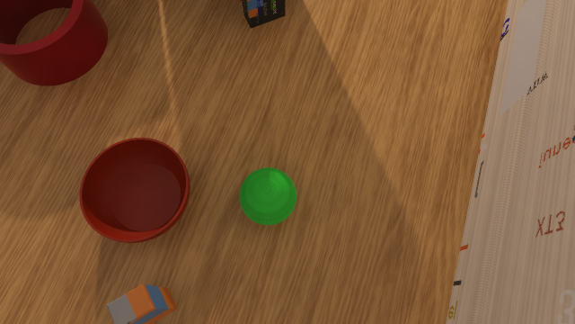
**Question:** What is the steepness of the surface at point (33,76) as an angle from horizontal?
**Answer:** ~90 deg.

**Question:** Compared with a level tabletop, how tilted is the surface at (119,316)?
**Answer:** ~0 deg.

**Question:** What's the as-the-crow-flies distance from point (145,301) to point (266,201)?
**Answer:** ~0.10 meters.

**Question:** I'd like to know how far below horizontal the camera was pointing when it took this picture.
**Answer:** ~71 deg.

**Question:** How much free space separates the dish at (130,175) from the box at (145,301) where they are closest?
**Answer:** ~0.03 meters.

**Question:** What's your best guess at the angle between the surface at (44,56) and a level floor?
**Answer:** ~90 deg.

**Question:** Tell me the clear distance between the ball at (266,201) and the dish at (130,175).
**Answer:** ~0.04 meters.

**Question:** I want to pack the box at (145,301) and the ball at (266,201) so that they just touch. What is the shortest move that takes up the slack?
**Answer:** ~0.08 meters.

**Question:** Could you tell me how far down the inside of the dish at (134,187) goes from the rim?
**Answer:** ~0.03 meters.

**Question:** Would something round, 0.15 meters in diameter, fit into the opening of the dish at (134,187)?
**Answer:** No.

